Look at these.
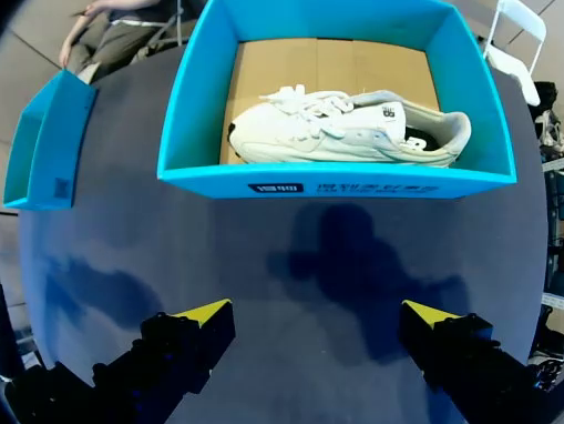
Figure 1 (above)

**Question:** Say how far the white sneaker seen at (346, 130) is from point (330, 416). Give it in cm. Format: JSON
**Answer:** {"value_cm": 44.4}

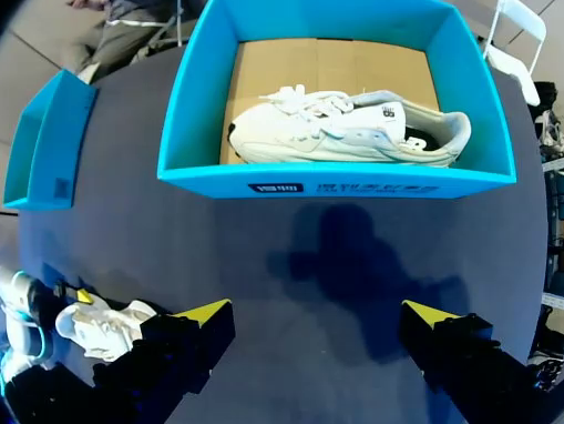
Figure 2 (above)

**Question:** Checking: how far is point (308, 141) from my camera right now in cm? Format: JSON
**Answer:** {"value_cm": 23.9}

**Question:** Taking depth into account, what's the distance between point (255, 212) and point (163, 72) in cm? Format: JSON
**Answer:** {"value_cm": 36.3}

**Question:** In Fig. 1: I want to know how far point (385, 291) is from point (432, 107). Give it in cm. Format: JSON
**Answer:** {"value_cm": 31.1}

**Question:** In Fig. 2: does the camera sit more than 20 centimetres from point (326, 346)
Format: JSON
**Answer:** {"value": true}

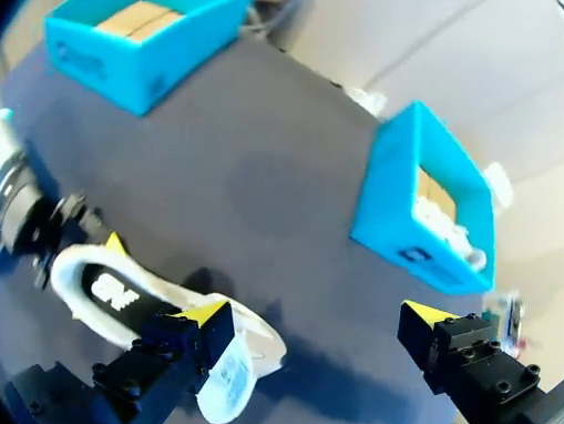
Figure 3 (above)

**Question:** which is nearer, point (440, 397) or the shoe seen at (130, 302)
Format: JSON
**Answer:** {"value": "shoe seen at (130, 302)"}

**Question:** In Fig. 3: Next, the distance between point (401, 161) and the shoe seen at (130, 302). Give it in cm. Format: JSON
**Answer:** {"value_cm": 44.3}

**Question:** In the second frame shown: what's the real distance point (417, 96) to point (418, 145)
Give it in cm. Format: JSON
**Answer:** {"value_cm": 12.4}

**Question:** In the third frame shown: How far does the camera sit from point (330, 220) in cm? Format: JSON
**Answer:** {"value_cm": 39.1}

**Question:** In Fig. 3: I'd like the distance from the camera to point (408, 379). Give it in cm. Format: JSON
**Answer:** {"value_cm": 36.3}

